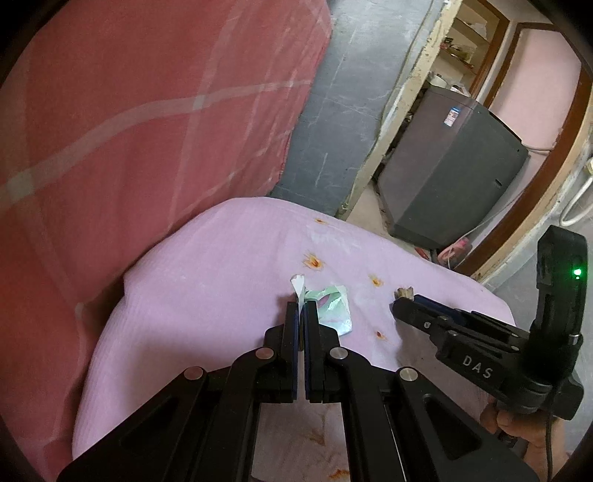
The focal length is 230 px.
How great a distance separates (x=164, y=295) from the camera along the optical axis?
11.7cm

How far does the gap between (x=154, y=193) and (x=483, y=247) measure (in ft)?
3.735

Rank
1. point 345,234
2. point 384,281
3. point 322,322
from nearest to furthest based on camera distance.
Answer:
point 322,322
point 384,281
point 345,234

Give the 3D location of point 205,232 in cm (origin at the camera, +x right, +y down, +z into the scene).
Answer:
(-7.2, -1.4, 16.8)

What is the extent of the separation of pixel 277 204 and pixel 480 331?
0.741 feet

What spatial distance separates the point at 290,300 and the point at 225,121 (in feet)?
0.467

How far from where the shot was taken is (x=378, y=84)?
1.330 ft

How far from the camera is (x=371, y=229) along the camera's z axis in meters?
1.151

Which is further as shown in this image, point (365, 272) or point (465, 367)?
point (365, 272)

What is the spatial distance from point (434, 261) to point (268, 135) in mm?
1196

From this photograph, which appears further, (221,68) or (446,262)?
(446,262)

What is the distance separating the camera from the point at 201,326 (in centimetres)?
11.2

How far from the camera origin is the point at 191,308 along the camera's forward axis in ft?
0.385

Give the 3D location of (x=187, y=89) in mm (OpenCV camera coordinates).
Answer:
(-57, -82, 85)

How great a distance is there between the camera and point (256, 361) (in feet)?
0.240

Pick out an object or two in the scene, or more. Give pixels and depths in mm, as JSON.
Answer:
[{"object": "pink cloth", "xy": [208, 266], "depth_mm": 144}, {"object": "shiny wrapper", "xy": [332, 308], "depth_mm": 141}]

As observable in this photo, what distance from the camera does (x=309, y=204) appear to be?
68.2cm

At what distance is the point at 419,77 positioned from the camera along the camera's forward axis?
369 mm
